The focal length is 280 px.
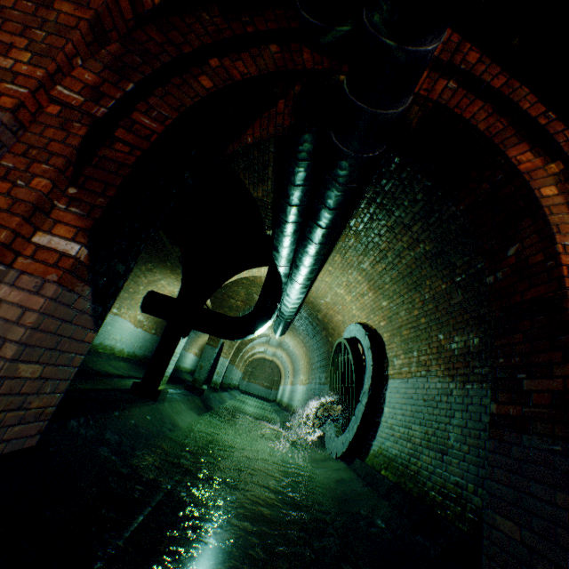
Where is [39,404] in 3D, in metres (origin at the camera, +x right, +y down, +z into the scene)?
(-1.62, 0.79, 1.88)

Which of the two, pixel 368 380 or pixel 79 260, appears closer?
pixel 79 260

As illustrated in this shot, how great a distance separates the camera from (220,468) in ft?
15.6

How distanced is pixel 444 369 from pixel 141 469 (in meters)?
4.19

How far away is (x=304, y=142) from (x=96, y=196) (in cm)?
246

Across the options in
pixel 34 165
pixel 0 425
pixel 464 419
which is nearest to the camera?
pixel 0 425

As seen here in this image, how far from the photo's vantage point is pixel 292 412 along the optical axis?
16766mm

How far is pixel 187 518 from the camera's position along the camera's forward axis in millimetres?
2896

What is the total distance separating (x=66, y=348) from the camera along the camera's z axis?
195 cm

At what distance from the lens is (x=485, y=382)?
3346 millimetres

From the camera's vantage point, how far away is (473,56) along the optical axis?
254 cm

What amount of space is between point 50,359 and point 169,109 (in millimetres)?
1978

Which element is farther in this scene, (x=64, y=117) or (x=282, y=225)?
(x=282, y=225)

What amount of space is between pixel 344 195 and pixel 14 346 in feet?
11.1

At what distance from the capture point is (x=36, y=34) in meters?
1.94

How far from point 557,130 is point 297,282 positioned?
16.3 feet

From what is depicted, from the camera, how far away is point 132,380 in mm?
12703

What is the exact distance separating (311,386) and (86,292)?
1318 cm

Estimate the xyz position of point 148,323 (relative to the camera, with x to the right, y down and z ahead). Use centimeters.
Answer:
(-772, 220, 1620)

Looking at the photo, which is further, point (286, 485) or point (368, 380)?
point (368, 380)

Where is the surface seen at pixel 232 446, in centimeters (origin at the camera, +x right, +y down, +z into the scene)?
(-121, 377, 662)

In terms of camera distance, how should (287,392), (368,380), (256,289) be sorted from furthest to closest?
(287,392), (256,289), (368,380)

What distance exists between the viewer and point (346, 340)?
740cm
